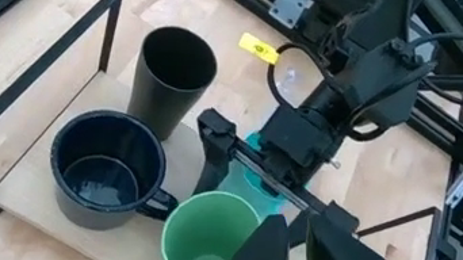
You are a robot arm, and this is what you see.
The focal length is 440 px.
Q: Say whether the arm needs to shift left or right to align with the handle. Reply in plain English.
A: Left.
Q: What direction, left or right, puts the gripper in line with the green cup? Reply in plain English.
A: That's left.
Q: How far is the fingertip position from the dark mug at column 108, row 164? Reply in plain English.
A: Around 41.8 centimeters, I'd say.
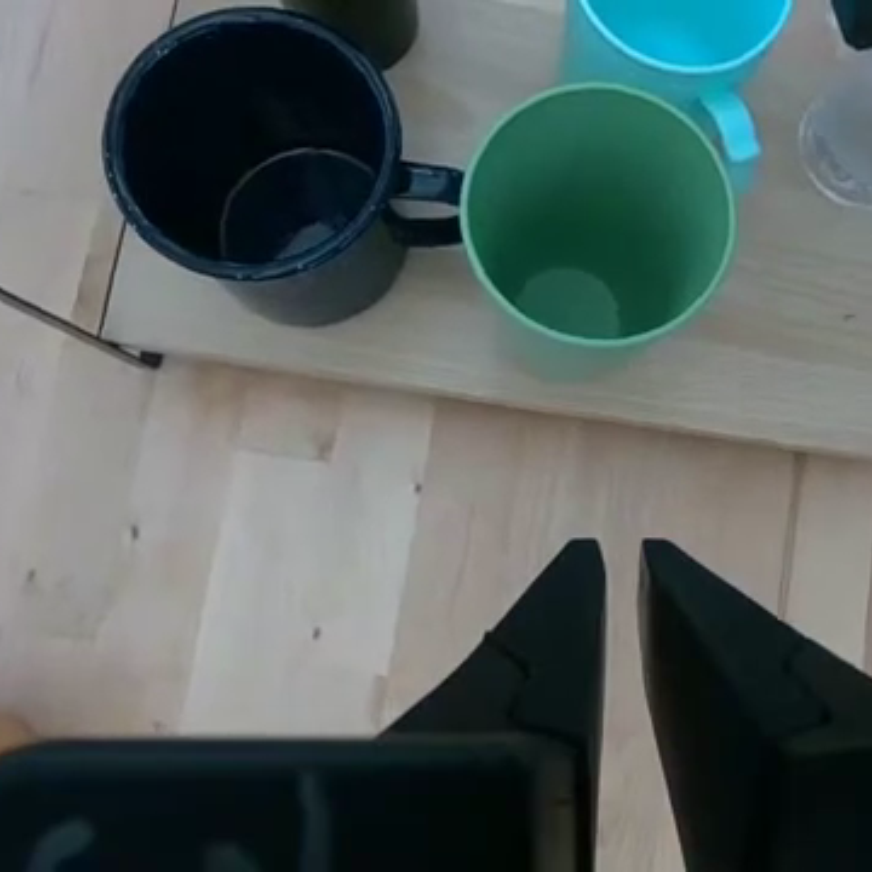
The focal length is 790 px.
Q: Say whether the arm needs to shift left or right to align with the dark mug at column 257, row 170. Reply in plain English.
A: Left.
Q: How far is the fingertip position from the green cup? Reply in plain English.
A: Around 23.1 centimeters, I'd say.
